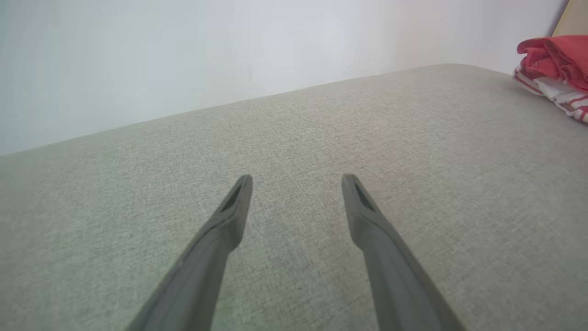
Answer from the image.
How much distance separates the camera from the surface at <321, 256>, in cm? ~11.8 centimeters
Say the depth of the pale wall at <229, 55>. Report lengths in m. ~0.440 meters
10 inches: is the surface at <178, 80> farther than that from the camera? yes
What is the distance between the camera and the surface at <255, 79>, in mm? ~485 millimeters
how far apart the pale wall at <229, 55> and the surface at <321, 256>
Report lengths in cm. ~45.3 centimeters
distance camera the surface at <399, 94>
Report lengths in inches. ~11.5 inches
